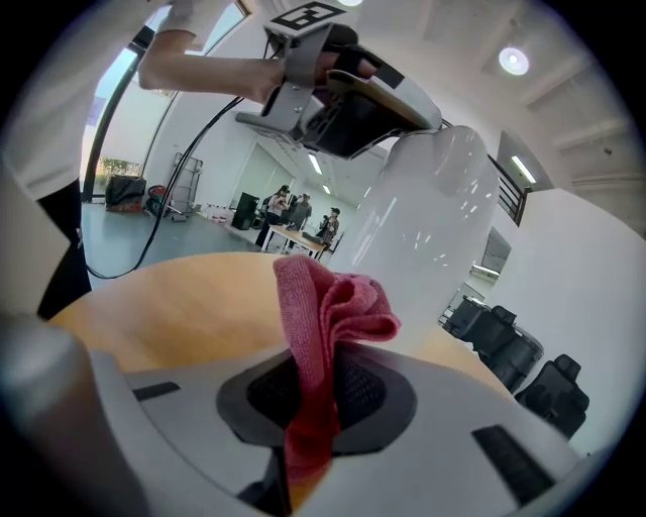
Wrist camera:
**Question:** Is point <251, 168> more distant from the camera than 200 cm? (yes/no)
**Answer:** yes

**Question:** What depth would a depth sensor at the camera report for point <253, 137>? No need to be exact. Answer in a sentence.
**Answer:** The picture puts point <253, 137> at a depth of 327 cm.

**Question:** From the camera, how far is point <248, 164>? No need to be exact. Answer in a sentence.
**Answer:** The picture puts point <248, 164> at a depth of 367 cm.

